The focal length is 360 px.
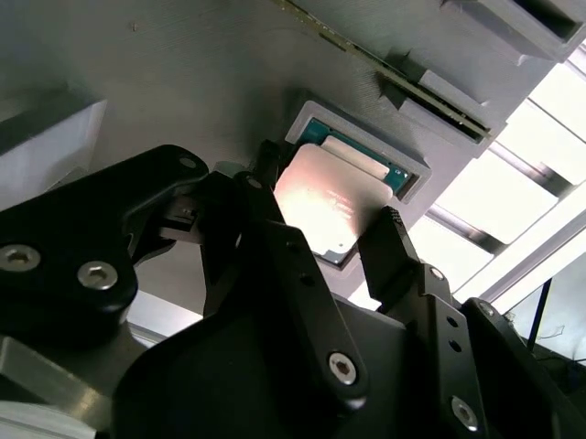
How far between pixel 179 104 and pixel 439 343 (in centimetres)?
12.2

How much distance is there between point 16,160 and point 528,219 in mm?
209

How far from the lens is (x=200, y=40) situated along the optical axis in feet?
0.42

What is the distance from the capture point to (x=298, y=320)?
0.07 meters

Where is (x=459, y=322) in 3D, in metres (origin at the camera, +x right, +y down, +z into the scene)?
(0.044, 0.028, 0.095)

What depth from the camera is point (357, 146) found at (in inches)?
5.44

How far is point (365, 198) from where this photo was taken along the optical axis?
14.7 cm

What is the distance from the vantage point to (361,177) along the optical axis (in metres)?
0.14

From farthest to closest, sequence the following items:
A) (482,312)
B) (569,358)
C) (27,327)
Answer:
(569,358)
(482,312)
(27,327)

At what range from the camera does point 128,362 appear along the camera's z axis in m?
0.06

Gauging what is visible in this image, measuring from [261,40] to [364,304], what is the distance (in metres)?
0.15

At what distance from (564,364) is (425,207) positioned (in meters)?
1.76

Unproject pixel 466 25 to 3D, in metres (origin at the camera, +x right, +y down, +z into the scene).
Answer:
(0.061, -0.067, 0.124)

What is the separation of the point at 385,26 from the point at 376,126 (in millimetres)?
36

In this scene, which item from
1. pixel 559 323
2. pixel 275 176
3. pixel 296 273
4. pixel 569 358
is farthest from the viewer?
pixel 569 358

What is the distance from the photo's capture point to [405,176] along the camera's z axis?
144 mm

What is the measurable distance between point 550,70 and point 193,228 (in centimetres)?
14.0

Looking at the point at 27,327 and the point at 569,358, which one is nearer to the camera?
the point at 27,327

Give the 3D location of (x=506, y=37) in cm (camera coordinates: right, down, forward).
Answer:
(7.1, -6.0, 11.9)

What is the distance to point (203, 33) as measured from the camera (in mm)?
128

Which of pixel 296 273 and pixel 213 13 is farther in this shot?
pixel 213 13

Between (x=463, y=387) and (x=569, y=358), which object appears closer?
(x=463, y=387)

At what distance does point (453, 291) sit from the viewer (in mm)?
201
